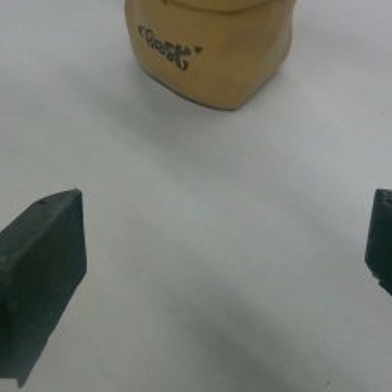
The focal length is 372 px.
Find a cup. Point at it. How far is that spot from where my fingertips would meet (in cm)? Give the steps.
Where the fingertips would meet: at (220, 208), depth ≈ 11.2 cm
Cup: at (212, 38), depth ≈ 15.2 cm
Ahead = object depth - fingertip depth = 15.2 - 11.2 = 4.0 cm
Right of the fingertips ≈ 0.0 cm
Down from the fingertips ≈ -6.7 cm
Straight-line distance = sqrt(ahead^2 + right^2 + down^2) = sqrt(4.0^2 + 0.0^2 + (-6.7)^2) = 7.8 cm
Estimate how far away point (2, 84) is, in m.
0.208
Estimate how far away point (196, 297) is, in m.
0.143
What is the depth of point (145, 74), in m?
0.207
